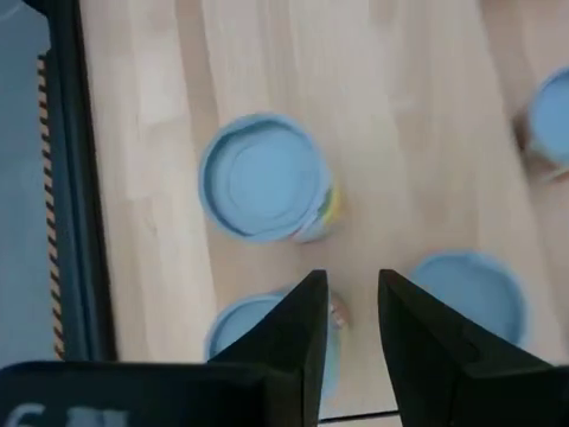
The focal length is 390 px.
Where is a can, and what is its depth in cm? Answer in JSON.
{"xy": [268, 191], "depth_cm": 19.8}
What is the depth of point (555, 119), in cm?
23.7
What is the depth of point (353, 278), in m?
0.260
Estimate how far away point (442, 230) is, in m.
0.250
